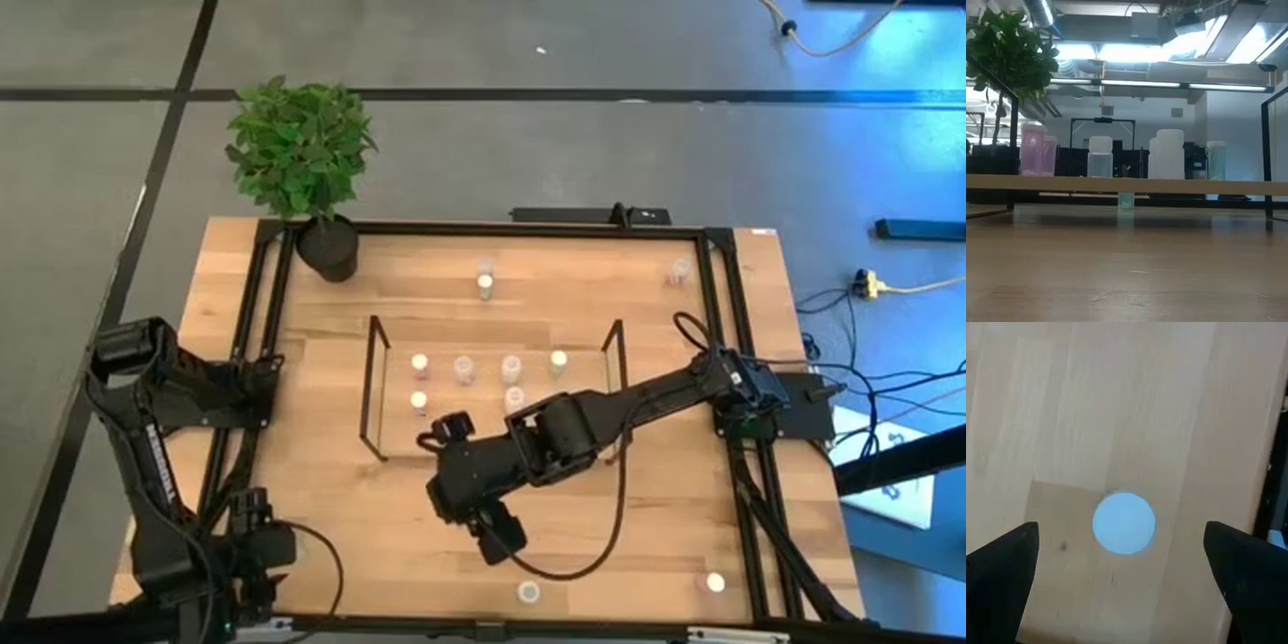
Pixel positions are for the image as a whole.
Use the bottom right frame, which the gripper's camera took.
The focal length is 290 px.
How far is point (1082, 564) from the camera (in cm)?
18.5
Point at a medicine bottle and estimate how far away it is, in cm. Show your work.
Pixel: (1123, 520)
Edges: (1092, 523), (1156, 523)
Apparent size = 1156 - 1092 = 64 px
Actual size ≈ 2.6 cm
Depth = focal length · actual size / apparent size = 290 · 2.6 / 64 = 11.8 cm
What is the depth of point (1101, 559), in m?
0.184
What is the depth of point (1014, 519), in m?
0.186
